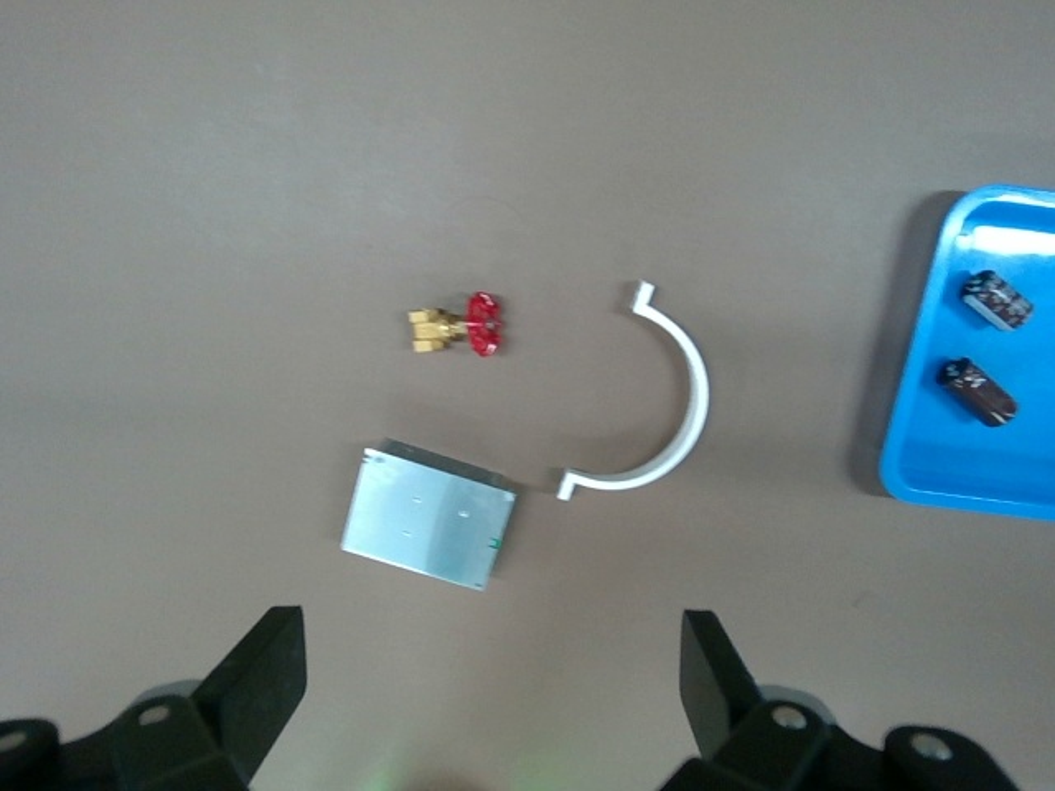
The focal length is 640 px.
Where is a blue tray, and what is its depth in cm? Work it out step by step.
Pixel: (947, 460)
Edge pixels: (967, 195), (967, 508)
Span in the image = 508 - 195 = 313 px
Actual span: about 26.1 cm
Depth = focal length * actual span / span in the image = 640 * 26.1 / 313 = 53.4 cm
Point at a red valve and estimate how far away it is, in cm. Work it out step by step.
Pixel: (482, 312)
Edge pixels: (482, 292), (482, 355)
Span in the image = 355 - 292 = 63 px
Actual span: about 5.0 cm
Depth = focal length * actual span / span in the image = 640 * 5.0 / 63 = 50.8 cm
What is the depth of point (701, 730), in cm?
13.2
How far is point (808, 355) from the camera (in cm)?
54.7
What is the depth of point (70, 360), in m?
0.56
